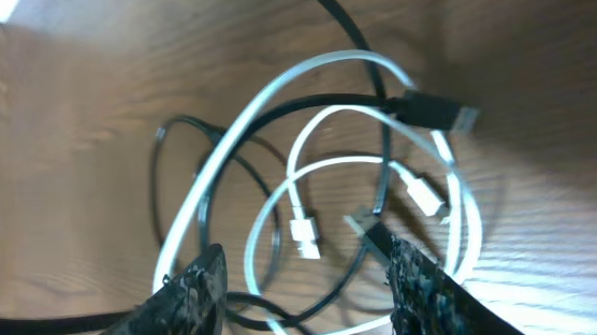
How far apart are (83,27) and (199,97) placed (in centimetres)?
27.7

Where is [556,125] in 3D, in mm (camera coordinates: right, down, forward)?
(105, -17, 139)

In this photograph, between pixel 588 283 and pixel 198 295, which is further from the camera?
pixel 588 283

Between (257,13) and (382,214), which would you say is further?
(257,13)

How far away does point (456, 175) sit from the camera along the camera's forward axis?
0.163m

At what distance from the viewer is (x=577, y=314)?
0.137 m

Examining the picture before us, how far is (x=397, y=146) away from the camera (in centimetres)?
18.2

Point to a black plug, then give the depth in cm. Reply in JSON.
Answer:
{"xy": [440, 110], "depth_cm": 16.1}

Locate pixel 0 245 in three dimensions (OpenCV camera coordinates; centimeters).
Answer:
(-60.0, 15.6, 70.6)

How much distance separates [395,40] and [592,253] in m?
0.128

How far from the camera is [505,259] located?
15.2 cm

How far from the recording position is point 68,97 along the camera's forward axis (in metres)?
0.476

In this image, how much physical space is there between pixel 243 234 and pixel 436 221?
14.0 cm

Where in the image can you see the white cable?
(336, 58)

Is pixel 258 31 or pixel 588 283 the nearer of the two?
pixel 588 283

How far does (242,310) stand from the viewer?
64 mm

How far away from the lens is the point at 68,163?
47.6 cm

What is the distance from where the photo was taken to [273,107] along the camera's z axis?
0.775ft

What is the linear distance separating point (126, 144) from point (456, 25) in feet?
1.098
